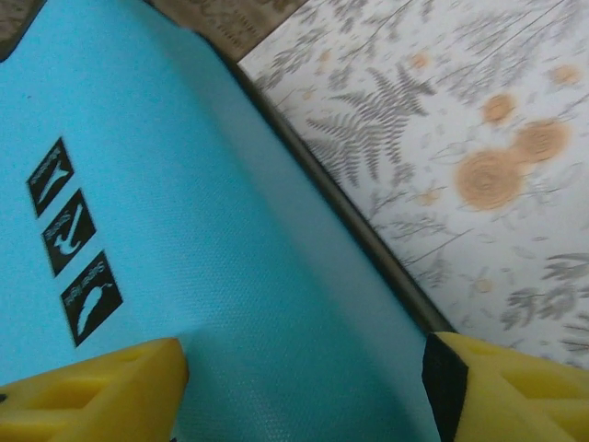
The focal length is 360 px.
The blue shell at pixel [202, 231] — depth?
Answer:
roughly 11.0 cm
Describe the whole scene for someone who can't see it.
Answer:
A large, bright blue surface with a fine texture and a dark edge fills the left and middle of the view, with three black diamond-shaped labels on it. To the right is a pale surface printed with grey ferns and orange-tan round shapes, and a brown patterned area shows at the top. Two yellow gripper fingers reach in from the bottom corners.
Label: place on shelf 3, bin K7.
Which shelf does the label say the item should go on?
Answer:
The label says it should go on shelf 3.
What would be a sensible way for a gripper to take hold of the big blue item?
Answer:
Grip it gently by its dark edge
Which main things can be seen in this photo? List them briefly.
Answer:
Blue textured case or panel, patterned fabric, yellow gripper fingers
